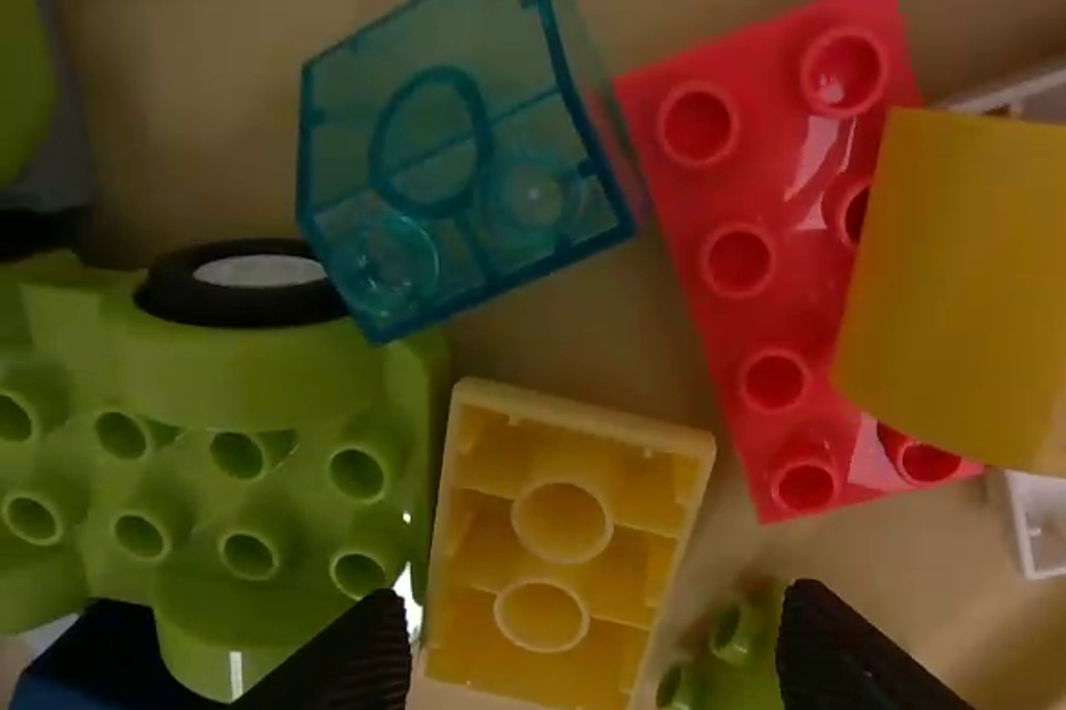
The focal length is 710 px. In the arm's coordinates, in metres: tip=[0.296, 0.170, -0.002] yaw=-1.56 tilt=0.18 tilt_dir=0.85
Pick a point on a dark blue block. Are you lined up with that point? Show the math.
Dark blue block: pixel (104, 674)
Spot straight below the gripper: (596, 625)
Gap right in the picture ~ -0.069 m
Gap up in the picture ~ -0.008 m
Picture right, in the arm's axes = (cos(yaw), sin(yaw)) = (cos(-1.56), sin(-1.56)) = (0.011, -1.000)
Picture up, in the arm's axes = (-sin(yaw), cos(yaw)) = (1.000, 0.011)
Move = gap right * picture right + gap up * picture up = -0.069 * (0.011, -1.000) + (-0.008) * (1.000, 0.011) = (-0.009, 0.069) m
Goal = tip + move = (0.296, 0.170) + (-0.009, 0.069) = (0.287, 0.239) m
Distance to move = sqrt((-0.009)**2 + 0.069**2) = 0.070 m
Lined up (within 0.02 m)? 0.070 >= 0.02, so no
